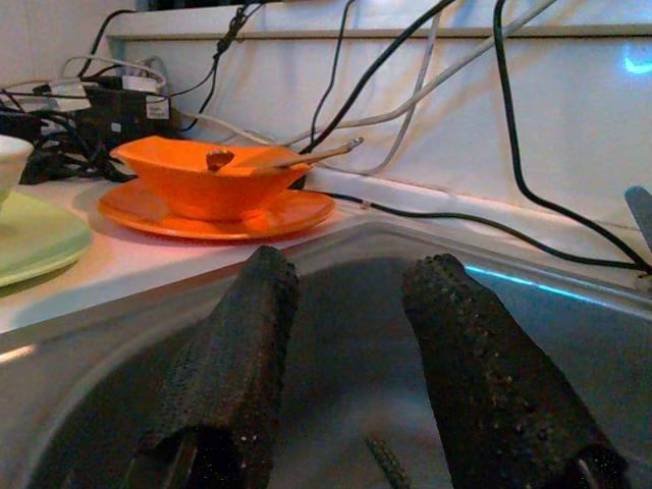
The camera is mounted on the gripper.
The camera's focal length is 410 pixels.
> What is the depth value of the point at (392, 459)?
Approx. 360 mm
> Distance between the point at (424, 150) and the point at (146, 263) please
Approx. 320 mm
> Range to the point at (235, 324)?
Approx. 69 mm
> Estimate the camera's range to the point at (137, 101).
Approx. 616 mm
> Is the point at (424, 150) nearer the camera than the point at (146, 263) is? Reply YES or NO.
NO
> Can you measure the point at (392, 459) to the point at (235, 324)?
Approx. 351 mm
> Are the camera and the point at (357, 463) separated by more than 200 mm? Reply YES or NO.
YES
